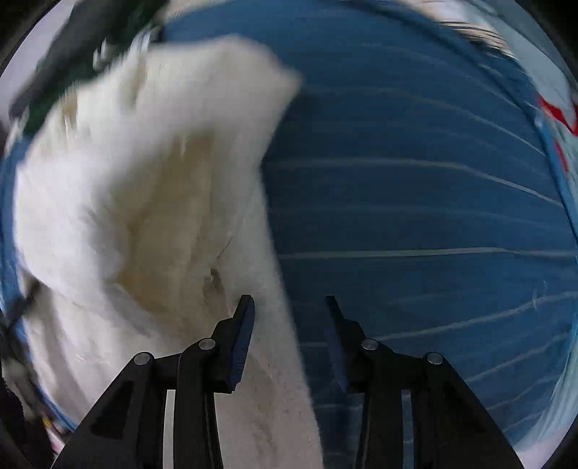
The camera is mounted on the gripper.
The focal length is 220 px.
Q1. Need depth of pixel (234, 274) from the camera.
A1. Around 0.143 m.

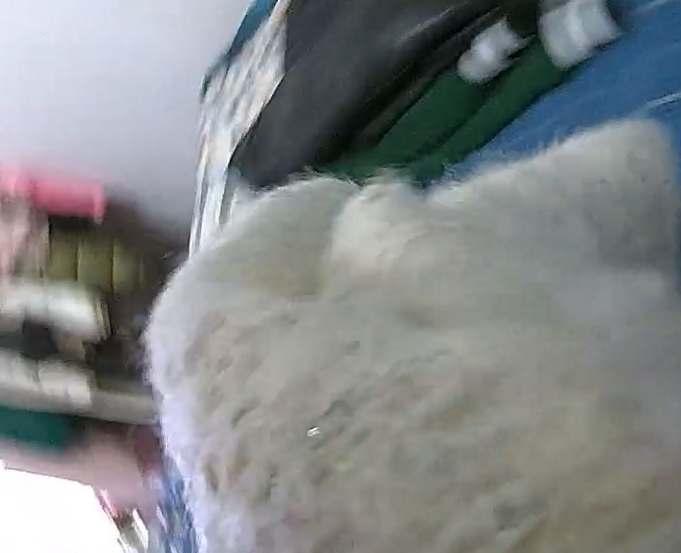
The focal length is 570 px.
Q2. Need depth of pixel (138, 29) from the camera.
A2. Around 1.158 m.

